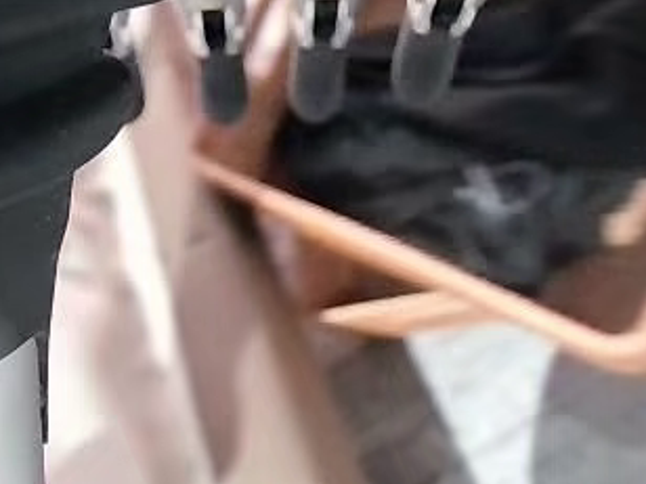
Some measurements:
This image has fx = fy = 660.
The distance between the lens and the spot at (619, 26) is 47.7cm.
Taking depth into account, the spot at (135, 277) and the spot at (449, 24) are 42.0cm apart.
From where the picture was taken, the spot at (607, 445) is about 57.6cm away.
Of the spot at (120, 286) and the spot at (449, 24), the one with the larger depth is the spot at (120, 286).
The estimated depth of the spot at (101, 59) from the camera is 6.5cm.
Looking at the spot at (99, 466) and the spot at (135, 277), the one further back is the spot at (135, 277).
